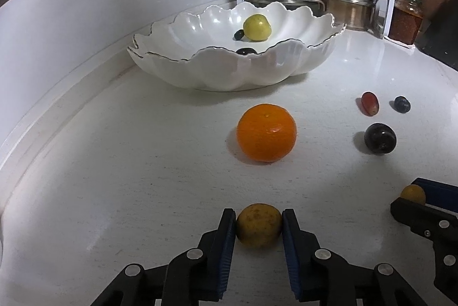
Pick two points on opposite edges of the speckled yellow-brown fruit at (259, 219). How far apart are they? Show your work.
Physical size ≈ 2.5 cm
Edge pixels: (259, 203), (259, 249)
Apparent size = 249 - 203 = 46 px
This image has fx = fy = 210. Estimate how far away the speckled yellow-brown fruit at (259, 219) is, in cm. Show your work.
Distance = focal length × physical size / apparent size = 210 × 2.5 / 46 = 11.4 cm
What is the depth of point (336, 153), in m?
0.165
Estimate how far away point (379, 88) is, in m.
0.235
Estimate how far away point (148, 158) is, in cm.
16.8
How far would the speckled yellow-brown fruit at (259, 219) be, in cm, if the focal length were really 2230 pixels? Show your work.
Distance = focal length × physical size / apparent size = 2230 × 2.5 / 46 = 121.2 cm
